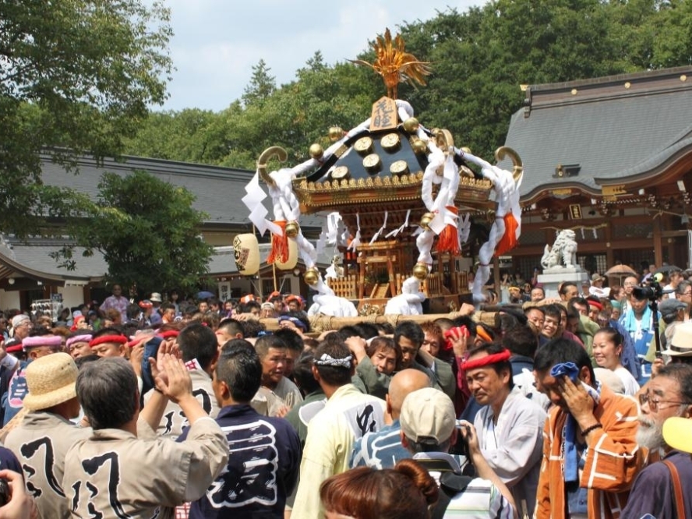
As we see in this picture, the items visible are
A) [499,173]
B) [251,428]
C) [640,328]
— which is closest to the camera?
[251,428]

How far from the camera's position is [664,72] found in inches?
962

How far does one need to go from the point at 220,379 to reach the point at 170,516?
2.08ft

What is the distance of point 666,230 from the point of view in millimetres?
18805

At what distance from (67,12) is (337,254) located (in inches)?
276

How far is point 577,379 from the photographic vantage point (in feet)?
11.2

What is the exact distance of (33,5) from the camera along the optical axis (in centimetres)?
1396

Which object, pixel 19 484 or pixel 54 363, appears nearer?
pixel 19 484

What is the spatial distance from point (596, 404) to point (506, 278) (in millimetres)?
17346

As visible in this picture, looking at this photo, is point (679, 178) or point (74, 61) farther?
point (679, 178)

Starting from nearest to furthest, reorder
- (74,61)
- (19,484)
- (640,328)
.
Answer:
(19,484), (640,328), (74,61)

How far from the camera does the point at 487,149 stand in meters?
31.5

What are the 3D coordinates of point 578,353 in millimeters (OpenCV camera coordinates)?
(951, 384, 3667)

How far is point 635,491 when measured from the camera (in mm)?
2811

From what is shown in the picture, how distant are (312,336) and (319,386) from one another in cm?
356

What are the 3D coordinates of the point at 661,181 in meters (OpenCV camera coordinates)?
(6.12, -1.52, 17.39)

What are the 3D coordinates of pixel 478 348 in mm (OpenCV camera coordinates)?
(629, 423, 4240)

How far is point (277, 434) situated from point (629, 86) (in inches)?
942

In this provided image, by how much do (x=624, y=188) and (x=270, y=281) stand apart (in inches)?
403

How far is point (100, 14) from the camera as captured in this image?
1556 cm

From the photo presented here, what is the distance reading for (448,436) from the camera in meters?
3.08

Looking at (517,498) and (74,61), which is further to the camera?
(74,61)

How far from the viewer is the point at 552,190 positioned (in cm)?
1880
